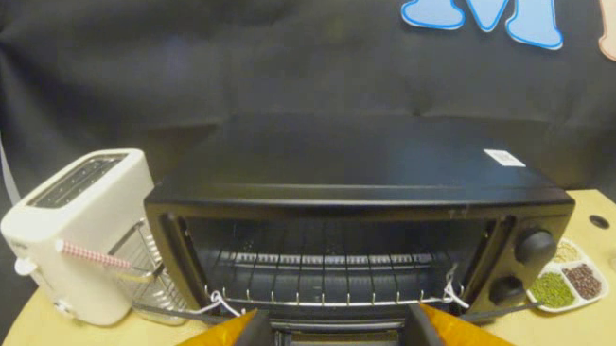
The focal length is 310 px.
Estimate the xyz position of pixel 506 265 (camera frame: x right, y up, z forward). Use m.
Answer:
(0.175, -0.092, 0.215)

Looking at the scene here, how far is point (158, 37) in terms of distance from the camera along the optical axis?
43.3 cm

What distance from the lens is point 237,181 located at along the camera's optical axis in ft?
0.723

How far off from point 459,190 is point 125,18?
60.0cm

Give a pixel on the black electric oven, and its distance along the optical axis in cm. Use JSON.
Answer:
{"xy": [358, 191], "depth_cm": 20.2}

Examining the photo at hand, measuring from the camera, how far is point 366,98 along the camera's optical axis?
480mm

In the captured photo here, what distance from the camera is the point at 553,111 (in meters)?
0.453

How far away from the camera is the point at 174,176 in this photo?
0.233 m

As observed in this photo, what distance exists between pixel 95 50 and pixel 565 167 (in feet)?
3.409

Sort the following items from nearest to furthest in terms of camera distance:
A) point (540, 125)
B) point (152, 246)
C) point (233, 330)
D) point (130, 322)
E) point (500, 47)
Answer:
point (233, 330) < point (130, 322) < point (152, 246) < point (500, 47) < point (540, 125)

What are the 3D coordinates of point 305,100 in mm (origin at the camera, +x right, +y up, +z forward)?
(-6, 136, 486)

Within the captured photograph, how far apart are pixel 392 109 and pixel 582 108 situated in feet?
1.484

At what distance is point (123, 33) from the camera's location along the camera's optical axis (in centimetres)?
42.5

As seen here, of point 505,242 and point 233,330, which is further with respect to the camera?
point 505,242

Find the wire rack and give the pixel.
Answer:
(329, 278)

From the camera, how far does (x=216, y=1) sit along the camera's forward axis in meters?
0.405

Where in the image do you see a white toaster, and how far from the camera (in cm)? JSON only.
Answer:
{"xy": [79, 233], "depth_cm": 23.9}

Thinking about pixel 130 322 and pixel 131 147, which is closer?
pixel 130 322

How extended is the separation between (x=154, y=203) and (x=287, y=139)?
0.501 feet

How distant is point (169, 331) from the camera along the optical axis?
285mm
